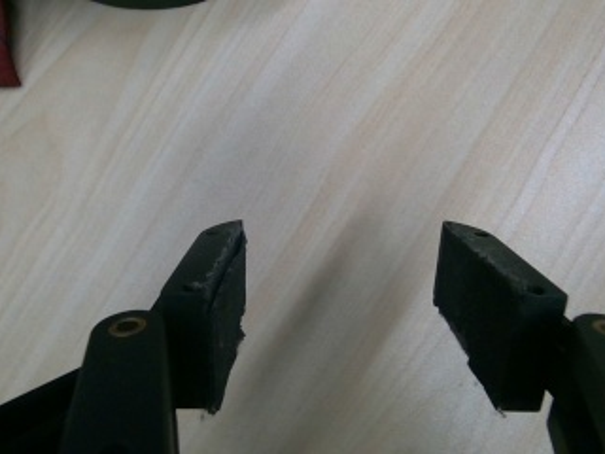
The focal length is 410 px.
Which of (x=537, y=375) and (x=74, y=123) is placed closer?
(x=537, y=375)

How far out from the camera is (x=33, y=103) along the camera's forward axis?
0.524 ft

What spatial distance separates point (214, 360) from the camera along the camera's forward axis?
74mm

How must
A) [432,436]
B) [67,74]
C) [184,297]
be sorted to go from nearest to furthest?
[184,297]
[432,436]
[67,74]

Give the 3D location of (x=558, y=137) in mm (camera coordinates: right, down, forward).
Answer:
(92, -32, 146)

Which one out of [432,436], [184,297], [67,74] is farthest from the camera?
[67,74]

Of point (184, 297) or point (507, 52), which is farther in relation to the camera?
point (507, 52)

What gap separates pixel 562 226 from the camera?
5.60 inches

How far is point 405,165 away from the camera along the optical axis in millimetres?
148

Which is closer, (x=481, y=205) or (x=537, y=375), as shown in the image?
(x=537, y=375)

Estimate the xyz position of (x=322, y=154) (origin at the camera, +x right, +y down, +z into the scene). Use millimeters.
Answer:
(7, -27, 150)

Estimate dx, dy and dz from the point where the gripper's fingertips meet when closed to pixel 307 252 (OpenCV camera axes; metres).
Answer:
(-0.010, 0.003, 0.035)

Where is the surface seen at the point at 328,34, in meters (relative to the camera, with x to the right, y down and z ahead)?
(0.010, -0.073, 0.155)

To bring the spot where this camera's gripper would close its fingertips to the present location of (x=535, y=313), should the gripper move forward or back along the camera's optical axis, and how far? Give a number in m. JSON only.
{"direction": "back", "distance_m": 0.044}

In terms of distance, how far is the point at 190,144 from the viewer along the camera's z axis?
154 mm

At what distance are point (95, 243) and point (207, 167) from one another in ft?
0.165

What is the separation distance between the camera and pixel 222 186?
152mm

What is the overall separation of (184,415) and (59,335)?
0.055m

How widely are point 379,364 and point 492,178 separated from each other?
0.253 feet

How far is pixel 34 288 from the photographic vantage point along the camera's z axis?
0.499ft

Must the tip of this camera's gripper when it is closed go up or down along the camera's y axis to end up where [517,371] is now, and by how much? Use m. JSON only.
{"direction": "down", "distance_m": 0.019}

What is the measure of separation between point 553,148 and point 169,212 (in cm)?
14.1

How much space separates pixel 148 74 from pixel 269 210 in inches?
2.83

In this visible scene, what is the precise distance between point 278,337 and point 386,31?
0.120m

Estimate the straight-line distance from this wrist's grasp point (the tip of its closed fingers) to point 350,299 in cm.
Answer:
3.8

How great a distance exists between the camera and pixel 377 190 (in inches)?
5.82

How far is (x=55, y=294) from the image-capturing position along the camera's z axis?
0.152 meters
